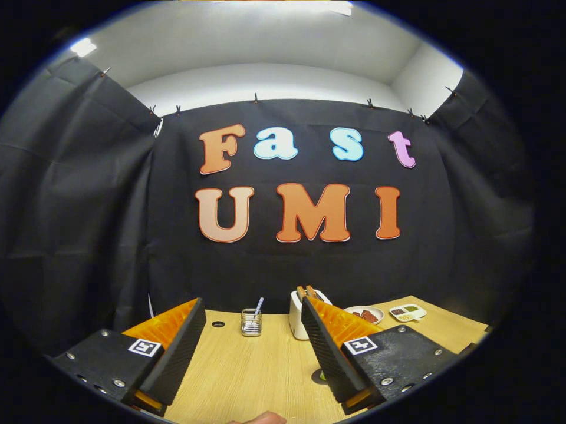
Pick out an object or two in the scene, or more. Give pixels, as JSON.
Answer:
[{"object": "small glass jar", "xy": [250, 323]}, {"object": "white toaster", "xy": [297, 315]}]

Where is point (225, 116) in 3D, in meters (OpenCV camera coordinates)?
(-0.313, -0.649, 0.972)

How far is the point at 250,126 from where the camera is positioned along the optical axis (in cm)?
94.7

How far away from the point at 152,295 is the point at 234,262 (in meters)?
0.50

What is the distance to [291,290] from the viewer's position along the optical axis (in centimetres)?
80.4

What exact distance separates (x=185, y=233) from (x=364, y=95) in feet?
5.78

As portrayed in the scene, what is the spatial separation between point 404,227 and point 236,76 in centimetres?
176.3

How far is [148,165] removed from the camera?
0.88 meters

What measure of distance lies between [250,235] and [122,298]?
0.70m

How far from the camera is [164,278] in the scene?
0.78m

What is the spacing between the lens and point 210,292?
2.619ft

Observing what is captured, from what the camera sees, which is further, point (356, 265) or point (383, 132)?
point (383, 132)

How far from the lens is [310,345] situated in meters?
0.43

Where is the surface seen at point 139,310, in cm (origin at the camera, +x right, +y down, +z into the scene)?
(-66.4, 54.5, 61.1)

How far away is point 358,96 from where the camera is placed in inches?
47.46

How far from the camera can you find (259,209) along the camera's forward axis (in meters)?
0.86

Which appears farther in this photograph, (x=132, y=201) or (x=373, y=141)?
(x=373, y=141)
